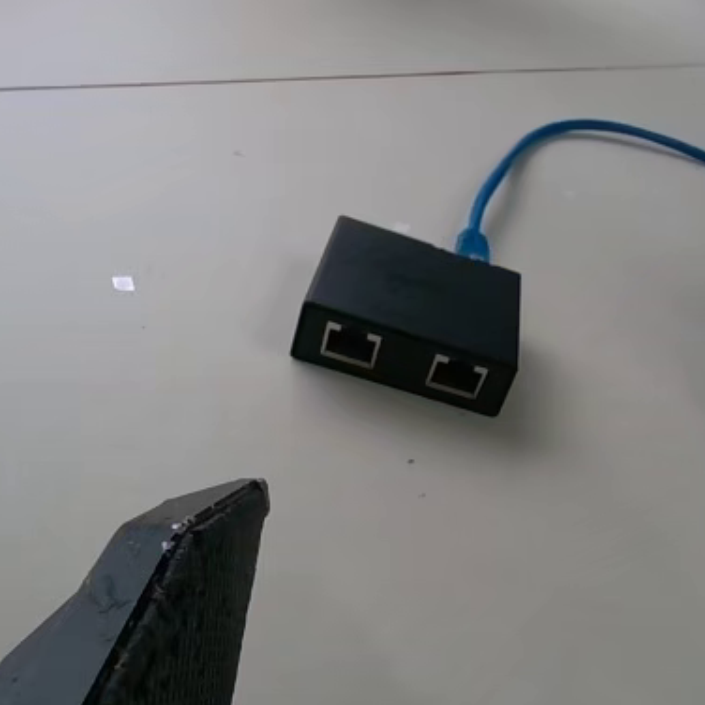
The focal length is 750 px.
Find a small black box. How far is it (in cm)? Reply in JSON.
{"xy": [400, 314], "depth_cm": 18.7}
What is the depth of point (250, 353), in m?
0.179
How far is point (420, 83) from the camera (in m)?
0.314
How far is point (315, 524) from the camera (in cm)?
14.9
